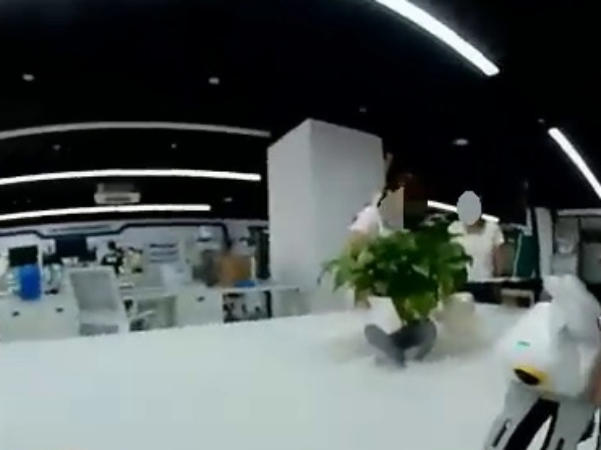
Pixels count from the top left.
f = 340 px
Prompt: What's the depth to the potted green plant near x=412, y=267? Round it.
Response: About 0.74m from the camera.

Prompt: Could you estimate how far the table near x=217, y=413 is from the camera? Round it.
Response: I'd say 0.43m.

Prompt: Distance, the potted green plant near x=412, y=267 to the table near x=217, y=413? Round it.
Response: ~0.52m

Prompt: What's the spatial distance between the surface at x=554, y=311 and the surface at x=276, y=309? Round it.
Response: 3.44m

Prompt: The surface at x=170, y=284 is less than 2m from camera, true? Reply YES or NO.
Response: NO

